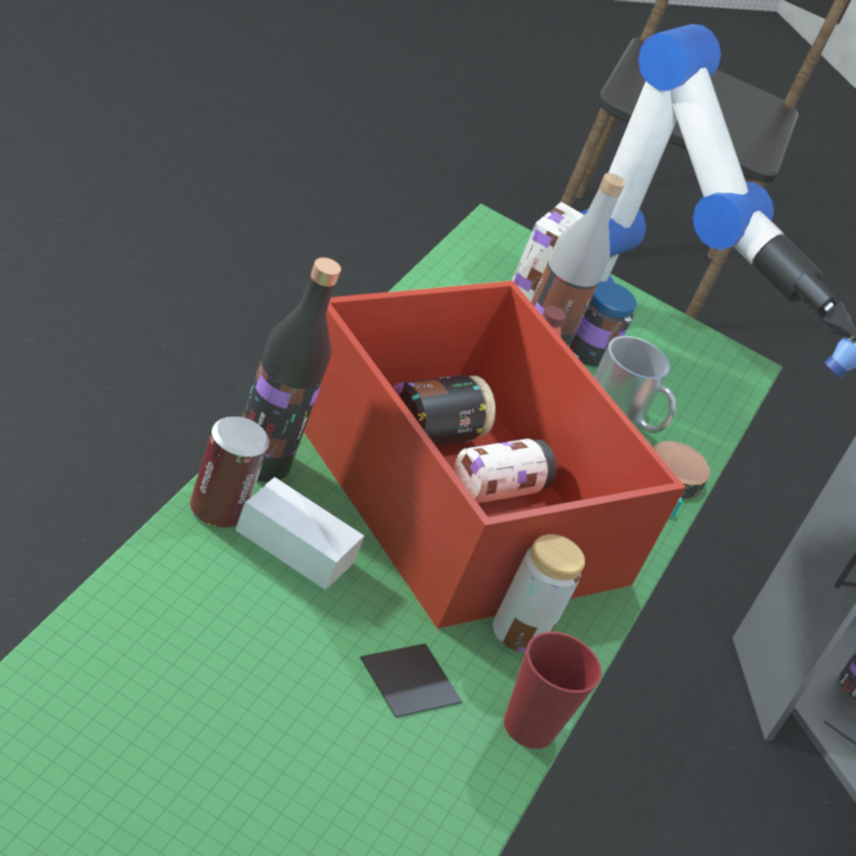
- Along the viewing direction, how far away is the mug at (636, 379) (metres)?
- 2.41 meters.
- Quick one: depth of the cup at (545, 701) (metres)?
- 1.93 meters.
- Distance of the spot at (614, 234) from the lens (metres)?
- 2.60 meters.
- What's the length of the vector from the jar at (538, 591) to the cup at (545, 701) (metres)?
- 0.15 meters.
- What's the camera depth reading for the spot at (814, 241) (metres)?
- 4.87 meters.
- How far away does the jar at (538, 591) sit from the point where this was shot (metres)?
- 2.03 meters.
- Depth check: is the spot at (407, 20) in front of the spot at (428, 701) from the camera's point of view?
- No.
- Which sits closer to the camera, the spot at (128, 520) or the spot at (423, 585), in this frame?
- The spot at (423, 585).
